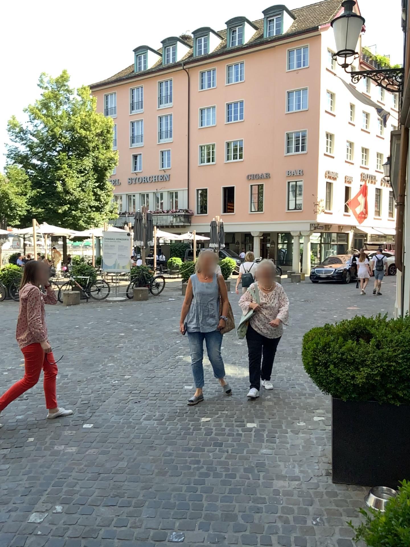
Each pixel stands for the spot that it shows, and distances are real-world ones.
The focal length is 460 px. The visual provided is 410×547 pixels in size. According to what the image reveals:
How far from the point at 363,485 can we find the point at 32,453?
2.55 metres

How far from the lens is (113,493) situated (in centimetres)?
306

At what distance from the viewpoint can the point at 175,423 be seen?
4.29m

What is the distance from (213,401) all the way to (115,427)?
45.0 inches

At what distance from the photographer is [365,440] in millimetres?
3125

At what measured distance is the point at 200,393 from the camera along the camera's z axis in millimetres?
4777

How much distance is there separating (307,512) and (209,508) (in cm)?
61

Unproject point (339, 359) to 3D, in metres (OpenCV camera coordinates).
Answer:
(0.92, 0.60, 3.15)

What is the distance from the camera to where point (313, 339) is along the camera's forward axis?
338 cm

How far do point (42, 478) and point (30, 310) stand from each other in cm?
163

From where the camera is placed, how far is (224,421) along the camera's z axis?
434 centimetres

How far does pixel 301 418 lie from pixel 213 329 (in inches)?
49.7

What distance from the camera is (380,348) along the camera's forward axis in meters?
3.03

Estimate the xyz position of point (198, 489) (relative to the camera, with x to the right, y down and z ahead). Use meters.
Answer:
(-0.05, 1.48, 3.10)

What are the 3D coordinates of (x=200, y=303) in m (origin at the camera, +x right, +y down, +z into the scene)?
(-0.05, 0.33, 4.84)

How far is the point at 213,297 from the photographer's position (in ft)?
15.8

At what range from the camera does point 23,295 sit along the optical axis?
4.32m
